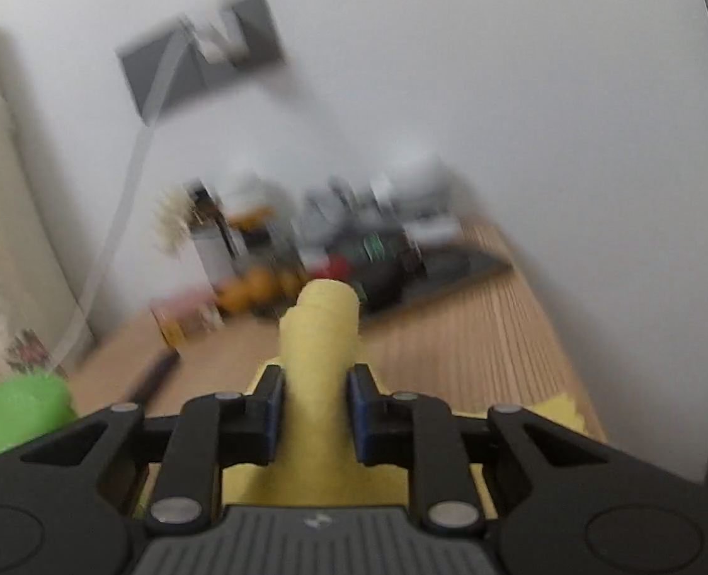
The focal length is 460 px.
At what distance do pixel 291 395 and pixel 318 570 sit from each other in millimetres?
74

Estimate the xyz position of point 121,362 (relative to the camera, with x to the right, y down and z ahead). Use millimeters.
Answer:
(-207, 70, 382)

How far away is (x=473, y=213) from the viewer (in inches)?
18.03

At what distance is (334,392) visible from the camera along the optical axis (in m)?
0.123

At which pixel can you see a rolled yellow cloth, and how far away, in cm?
(320, 350), 13.3 cm

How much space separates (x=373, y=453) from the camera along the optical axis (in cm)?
9.6

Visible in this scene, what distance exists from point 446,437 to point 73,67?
1.865ft

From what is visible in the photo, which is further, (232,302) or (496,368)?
(232,302)

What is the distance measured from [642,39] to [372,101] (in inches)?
11.53

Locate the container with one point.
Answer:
(12, 419)

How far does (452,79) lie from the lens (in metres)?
0.409

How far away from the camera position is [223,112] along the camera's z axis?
17.56 inches

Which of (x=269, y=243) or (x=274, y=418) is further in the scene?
(x=269, y=243)

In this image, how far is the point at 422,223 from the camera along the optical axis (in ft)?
1.365

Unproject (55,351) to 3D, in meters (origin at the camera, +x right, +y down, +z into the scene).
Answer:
(-0.360, 0.082, 0.484)

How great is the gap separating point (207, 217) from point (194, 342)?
12.9 cm

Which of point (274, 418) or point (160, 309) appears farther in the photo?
point (160, 309)

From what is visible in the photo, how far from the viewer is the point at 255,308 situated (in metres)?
0.390

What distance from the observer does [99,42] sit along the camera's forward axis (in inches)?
16.60
